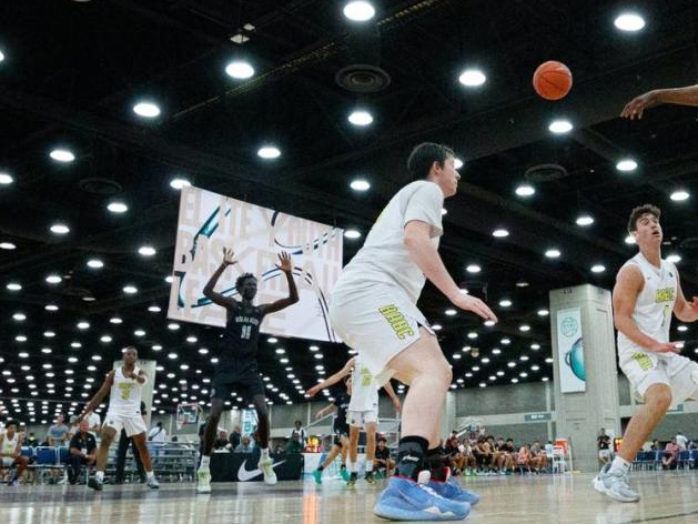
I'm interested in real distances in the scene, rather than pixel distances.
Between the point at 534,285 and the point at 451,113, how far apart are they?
12.4m

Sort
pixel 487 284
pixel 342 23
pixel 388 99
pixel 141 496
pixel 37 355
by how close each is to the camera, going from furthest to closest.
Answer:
pixel 37 355 > pixel 487 284 > pixel 388 99 > pixel 342 23 > pixel 141 496

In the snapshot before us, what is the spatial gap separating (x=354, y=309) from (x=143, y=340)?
30201mm

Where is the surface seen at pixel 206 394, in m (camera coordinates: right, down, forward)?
(-10.37, 9.71, 55.02)

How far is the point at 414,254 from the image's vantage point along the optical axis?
317cm

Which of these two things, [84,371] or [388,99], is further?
[84,371]

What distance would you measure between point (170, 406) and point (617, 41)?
201 ft

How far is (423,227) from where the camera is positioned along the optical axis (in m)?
3.21

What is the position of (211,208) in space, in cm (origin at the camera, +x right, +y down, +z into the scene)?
(-211, -83, 1155)

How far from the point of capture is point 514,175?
1430cm

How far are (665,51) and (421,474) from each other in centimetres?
833

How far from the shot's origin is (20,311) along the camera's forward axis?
26008mm

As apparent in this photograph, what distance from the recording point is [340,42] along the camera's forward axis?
961 cm

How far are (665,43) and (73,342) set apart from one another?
2886cm

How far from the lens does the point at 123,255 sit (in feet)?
63.5

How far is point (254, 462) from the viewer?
1421 centimetres

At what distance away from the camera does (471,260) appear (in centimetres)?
1908

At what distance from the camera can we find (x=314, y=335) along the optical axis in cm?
1154

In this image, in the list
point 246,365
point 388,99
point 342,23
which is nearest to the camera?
point 246,365

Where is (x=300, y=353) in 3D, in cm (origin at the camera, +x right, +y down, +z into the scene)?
(-228, 431, 3517)

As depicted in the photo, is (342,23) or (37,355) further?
(37,355)

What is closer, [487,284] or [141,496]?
[141,496]

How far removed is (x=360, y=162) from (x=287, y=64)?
3101 mm
